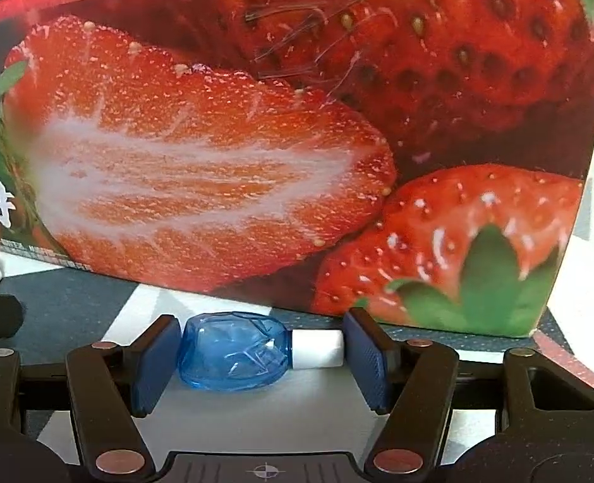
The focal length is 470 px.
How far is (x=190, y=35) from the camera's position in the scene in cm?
12.1

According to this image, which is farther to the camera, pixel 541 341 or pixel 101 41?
pixel 541 341

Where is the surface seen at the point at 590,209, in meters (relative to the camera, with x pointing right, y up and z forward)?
(0.156, 0.014, 0.215)

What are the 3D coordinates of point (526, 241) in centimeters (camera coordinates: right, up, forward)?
(7.1, -0.1, 13.4)

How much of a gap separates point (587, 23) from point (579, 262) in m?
0.128

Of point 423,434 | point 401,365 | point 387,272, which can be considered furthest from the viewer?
point 387,272

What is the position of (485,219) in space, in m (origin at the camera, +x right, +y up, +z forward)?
(0.056, 0.006, 0.133)

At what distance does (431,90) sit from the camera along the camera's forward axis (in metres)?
0.114

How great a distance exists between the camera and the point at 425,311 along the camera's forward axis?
16.2 cm

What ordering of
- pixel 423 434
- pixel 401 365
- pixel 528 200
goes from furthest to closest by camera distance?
pixel 528 200, pixel 401 365, pixel 423 434

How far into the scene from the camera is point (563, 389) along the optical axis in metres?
0.075

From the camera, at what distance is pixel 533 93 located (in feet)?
0.348

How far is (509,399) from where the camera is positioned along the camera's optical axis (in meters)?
0.073

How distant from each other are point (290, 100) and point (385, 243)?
0.177ft

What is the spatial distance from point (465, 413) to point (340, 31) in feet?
0.374

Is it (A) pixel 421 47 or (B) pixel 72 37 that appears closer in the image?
(A) pixel 421 47

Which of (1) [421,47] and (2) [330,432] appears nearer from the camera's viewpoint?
(1) [421,47]

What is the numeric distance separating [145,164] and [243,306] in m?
0.068

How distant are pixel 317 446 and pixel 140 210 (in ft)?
0.343

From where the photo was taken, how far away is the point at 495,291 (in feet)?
0.488

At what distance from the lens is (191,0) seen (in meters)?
0.114

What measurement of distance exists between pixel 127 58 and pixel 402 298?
0.120 m

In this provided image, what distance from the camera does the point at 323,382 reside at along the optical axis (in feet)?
0.481
